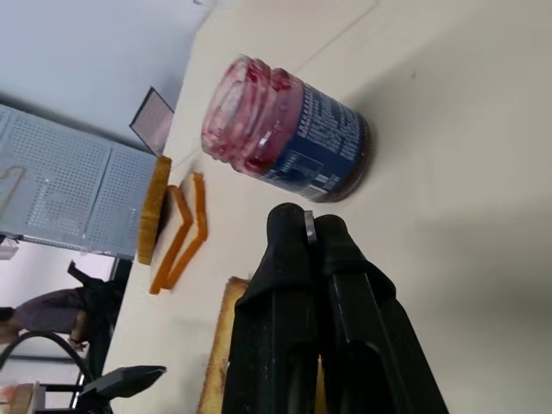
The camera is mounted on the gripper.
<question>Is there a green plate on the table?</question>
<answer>No, there isn't.</answer>
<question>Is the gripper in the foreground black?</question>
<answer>Yes, the gripper in the foreground is black.</answer>
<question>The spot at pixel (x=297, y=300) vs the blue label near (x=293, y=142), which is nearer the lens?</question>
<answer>the spot at pixel (x=297, y=300)</answer>
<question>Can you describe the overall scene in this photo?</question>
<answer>A black gripper reaches over a pale tabletop where an open glass jar with reddish smears inside stands near some orange-brown pieces. A perforated grey panel and part of a person in dark clothing appear in the background at the left.</answer>
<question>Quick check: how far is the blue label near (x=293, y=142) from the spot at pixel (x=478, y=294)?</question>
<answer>approx. 9.6 cm</answer>
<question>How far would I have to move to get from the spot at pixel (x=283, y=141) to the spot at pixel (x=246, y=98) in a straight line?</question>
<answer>approx. 2.5 cm</answer>
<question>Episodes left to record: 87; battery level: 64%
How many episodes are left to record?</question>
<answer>There are 87 episodes left to record.</answer>
